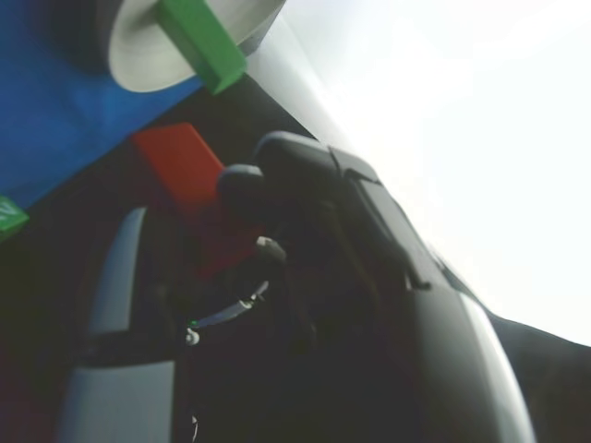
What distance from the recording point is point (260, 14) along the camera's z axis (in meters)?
0.281

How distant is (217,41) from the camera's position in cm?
21.7

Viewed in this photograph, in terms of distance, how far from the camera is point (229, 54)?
220 mm

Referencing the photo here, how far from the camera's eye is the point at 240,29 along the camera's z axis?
0.287 metres

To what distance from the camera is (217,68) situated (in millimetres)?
217
